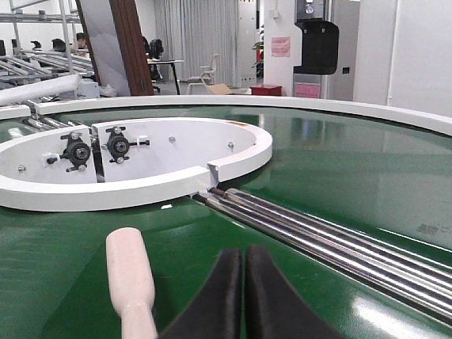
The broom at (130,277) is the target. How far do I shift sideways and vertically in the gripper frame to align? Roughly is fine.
left by 10 centimeters, down by 14 centimeters
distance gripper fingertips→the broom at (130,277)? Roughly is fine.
around 26 centimeters
